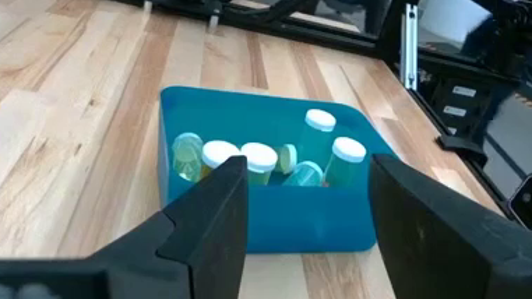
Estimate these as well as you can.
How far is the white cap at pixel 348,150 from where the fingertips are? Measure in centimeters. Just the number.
27.0

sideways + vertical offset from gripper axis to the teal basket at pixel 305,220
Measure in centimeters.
1.2 right; 13.9 down

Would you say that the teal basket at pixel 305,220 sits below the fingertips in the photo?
yes

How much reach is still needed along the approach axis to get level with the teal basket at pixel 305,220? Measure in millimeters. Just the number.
181

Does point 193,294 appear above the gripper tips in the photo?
no

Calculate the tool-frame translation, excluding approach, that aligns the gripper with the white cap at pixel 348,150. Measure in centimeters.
5.1 right; 11.3 down

